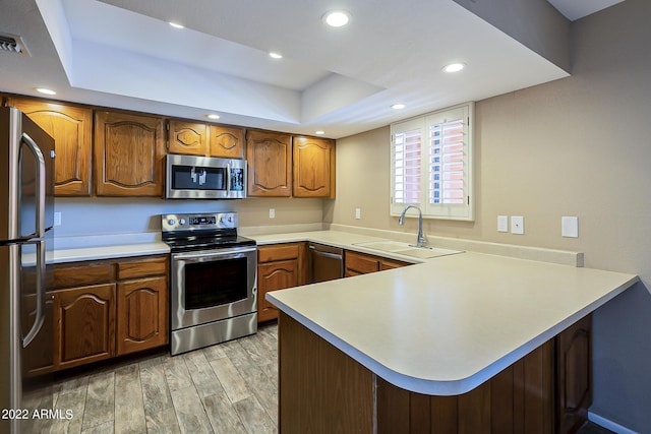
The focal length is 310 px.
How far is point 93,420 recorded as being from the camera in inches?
70.6

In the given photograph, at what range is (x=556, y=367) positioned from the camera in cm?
140

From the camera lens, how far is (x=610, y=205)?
1.72 meters

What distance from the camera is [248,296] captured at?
290 centimetres

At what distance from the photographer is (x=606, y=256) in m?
1.74

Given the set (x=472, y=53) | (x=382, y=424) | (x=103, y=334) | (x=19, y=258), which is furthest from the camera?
(x=103, y=334)

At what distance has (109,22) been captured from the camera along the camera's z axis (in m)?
1.91

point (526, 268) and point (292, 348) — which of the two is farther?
point (526, 268)

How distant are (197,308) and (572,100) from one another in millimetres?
3008

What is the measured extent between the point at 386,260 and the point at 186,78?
83.9 inches

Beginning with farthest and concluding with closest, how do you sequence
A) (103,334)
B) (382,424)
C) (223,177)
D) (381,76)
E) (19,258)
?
(223,177) > (103,334) > (381,76) > (19,258) > (382,424)

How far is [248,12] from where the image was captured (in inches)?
49.5

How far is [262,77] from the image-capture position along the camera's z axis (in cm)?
276

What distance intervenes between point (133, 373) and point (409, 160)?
2.78 meters

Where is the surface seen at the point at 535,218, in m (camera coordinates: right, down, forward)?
(1.36, 0.01, 2.04)

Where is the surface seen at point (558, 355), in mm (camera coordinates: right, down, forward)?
(1040, 616, 1402)

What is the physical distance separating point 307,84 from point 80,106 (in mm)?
1817

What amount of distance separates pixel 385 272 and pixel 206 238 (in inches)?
78.7

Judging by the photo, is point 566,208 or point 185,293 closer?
point 566,208

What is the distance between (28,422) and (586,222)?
293 cm

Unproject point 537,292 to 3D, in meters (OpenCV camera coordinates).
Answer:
(0.92, 0.33, 1.36)

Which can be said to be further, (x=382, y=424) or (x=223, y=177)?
(x=223, y=177)

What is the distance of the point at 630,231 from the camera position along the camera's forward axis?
1652 mm
